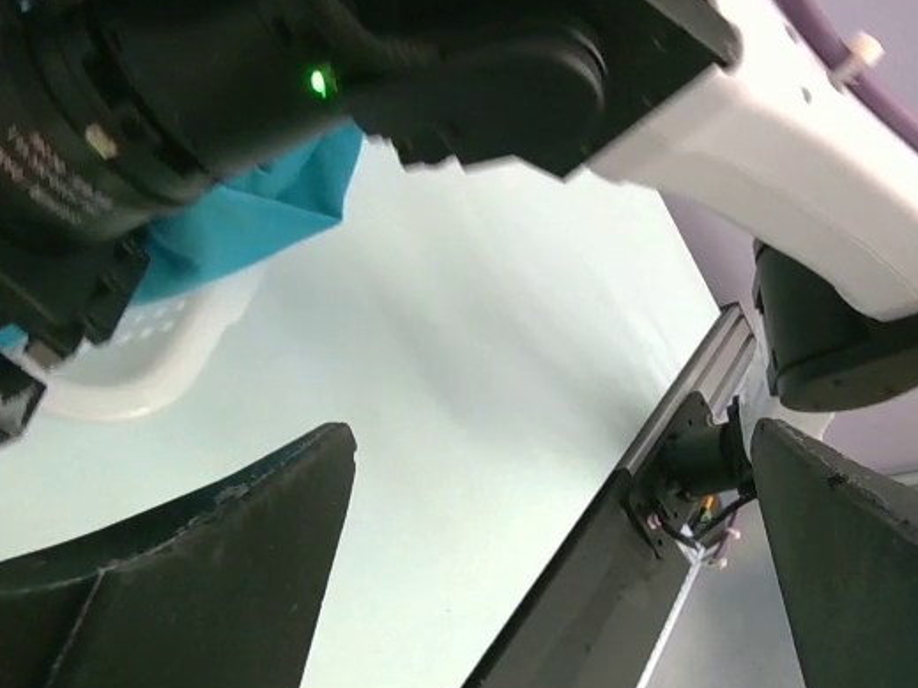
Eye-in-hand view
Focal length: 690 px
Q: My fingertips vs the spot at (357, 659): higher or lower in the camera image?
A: Higher
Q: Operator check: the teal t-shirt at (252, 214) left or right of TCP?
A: left
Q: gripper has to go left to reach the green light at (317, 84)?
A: Yep
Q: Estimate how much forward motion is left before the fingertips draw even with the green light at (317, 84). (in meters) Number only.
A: 0.08
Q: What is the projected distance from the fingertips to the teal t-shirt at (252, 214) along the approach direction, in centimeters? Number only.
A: 12
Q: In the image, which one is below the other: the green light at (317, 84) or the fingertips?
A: The fingertips
